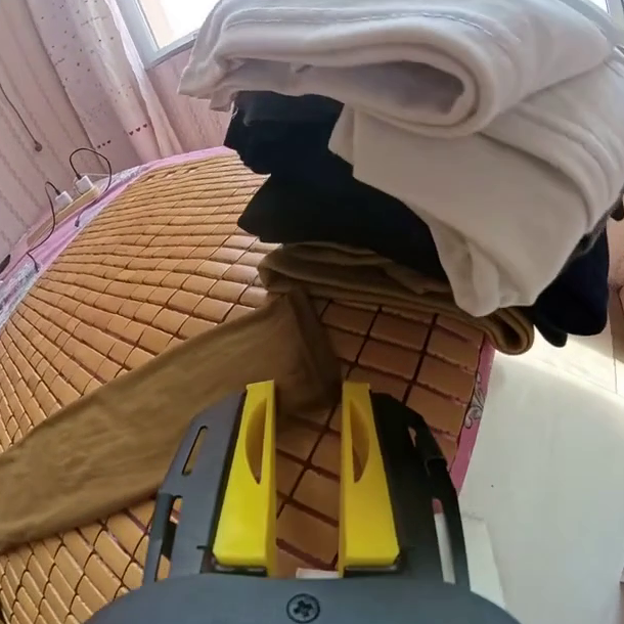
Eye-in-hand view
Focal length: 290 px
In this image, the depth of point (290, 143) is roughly 179 millimetres.
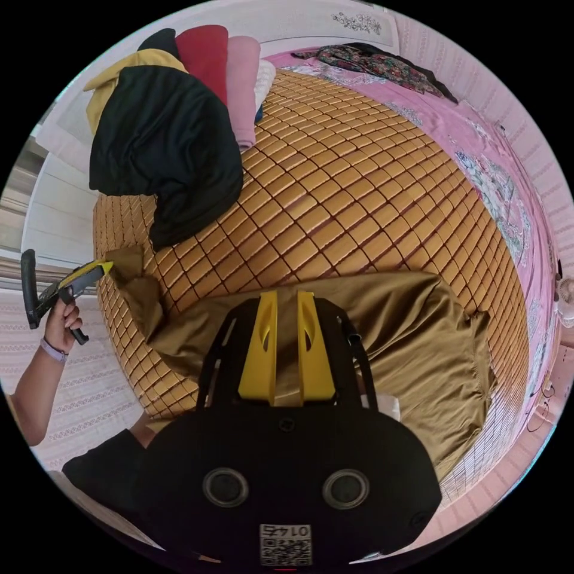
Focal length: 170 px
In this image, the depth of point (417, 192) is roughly 198 millimetres.
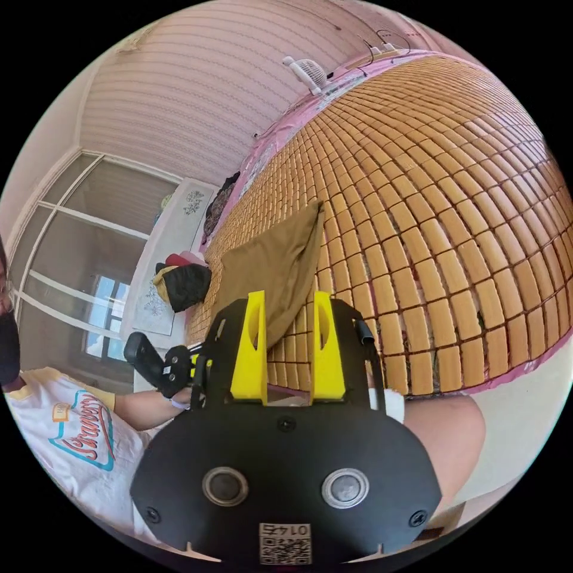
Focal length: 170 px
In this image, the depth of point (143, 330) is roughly 925 millimetres.
